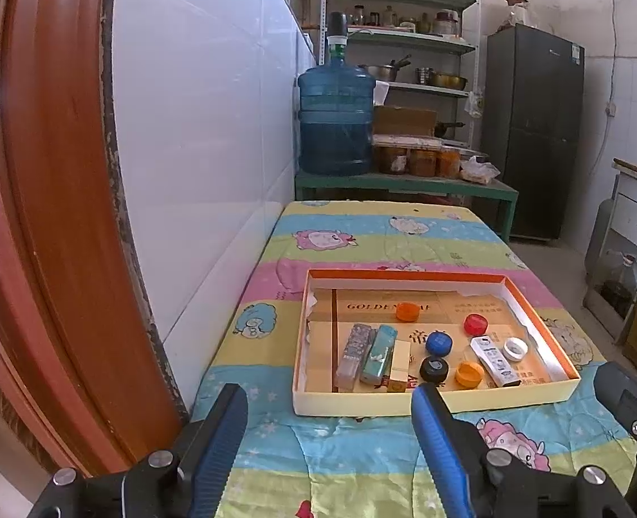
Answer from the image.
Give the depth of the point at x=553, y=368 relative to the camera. Around 0.316 m
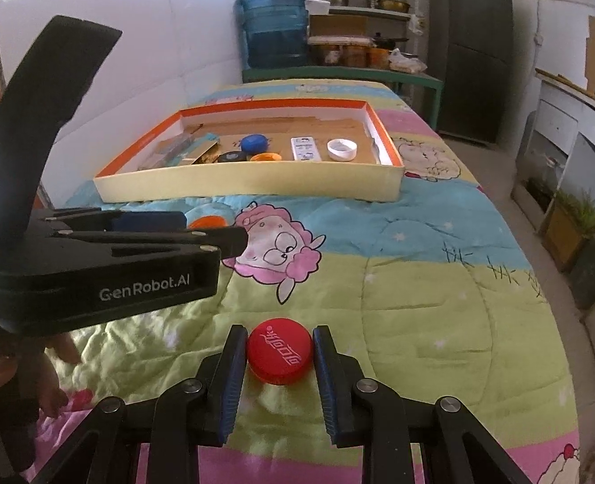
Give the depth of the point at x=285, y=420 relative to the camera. Around 0.101 m
